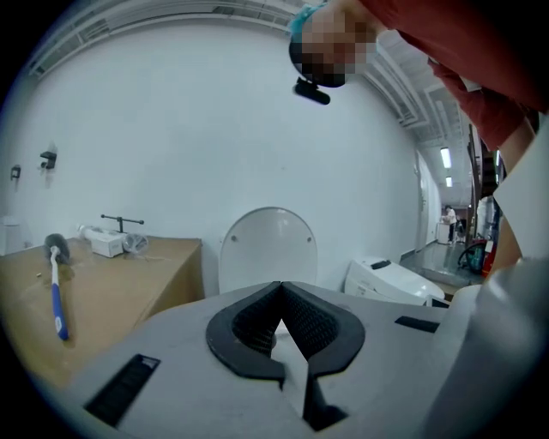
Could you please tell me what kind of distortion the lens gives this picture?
Curved, fisheye-style distortion
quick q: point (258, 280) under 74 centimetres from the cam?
Yes.
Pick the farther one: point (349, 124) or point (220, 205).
Point (349, 124).
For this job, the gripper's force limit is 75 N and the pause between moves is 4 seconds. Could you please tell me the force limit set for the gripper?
The gripper's force limit is 75 N.
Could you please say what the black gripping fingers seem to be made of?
Rubber or flexible plastic
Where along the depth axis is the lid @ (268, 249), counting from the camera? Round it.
41 centimetres.
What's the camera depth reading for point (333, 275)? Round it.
79 centimetres.
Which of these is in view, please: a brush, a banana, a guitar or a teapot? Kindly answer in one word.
Brush
